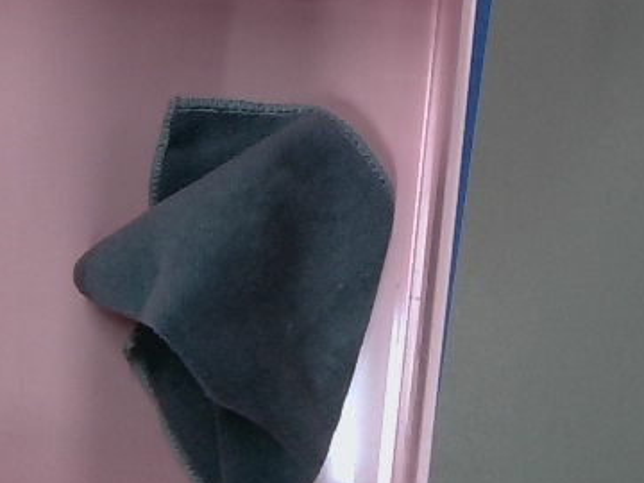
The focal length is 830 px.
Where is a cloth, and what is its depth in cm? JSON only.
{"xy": [247, 312], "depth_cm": 32.2}
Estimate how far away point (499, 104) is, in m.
0.363
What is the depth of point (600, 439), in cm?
37.2
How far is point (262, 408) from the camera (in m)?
0.329
